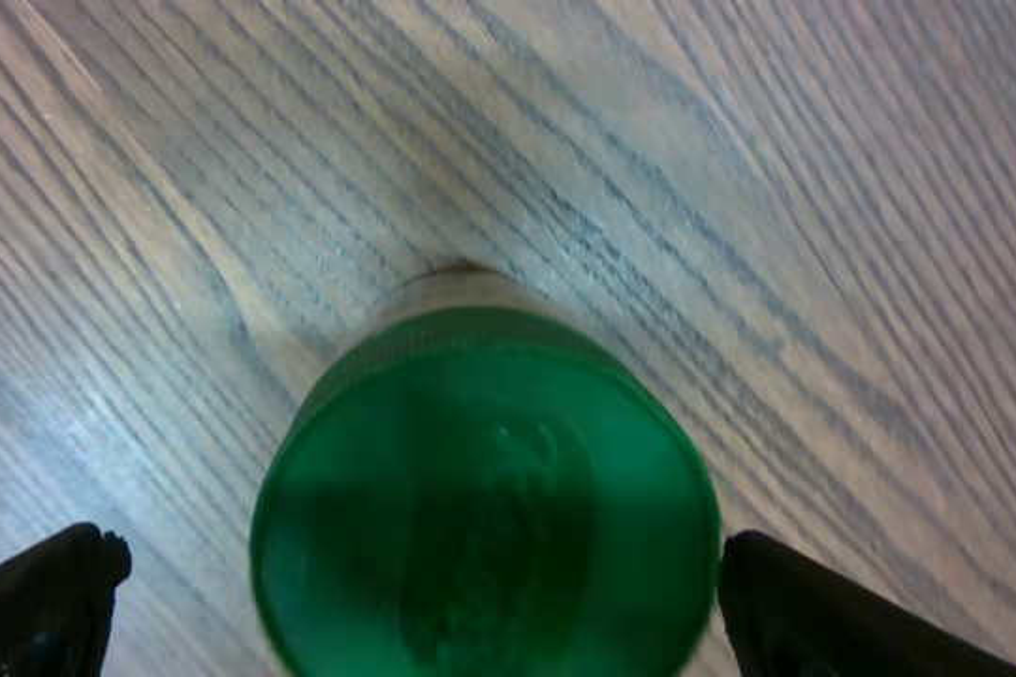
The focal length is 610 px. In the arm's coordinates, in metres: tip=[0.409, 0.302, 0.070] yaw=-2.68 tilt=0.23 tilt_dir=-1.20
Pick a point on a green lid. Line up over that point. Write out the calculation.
Green lid: pixel (484, 497)
Going straight down, the gripper lands at: (429, 558)
Gap right in the picture ≈ 0.008 m
Gap up in the picture ≈ 0.015 m
Picture right, in the arm's axes = (cos(yaw), sin(yaw)) = (cos(-2.68), sin(-2.68)) = (-0.895, -0.445)
Picture up, in the arm's axes = (-sin(yaw), cos(yaw)) = (0.445, -0.895)
Move = gap right * picture right + gap up * picture up = 0.008 * (-0.895, -0.445) + 0.015 * (0.445, -0.895) = (0.000, -0.017) m
Goal = tip + move = (0.409, 0.302) + (0.000, -0.017) = (0.409, 0.285) m
Length of the move = sqrt(0.000^2 + (-0.017)^2) = 0.017 m
Lined up already (within 0.02 m)? 0.017 < 0.02, so yes
